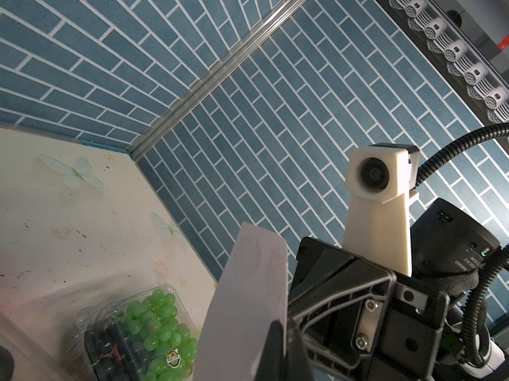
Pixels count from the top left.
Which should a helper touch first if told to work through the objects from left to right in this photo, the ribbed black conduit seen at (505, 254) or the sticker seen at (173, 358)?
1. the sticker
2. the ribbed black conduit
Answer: 1
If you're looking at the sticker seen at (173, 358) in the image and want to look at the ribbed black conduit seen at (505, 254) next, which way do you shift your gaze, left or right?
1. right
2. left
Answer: 1
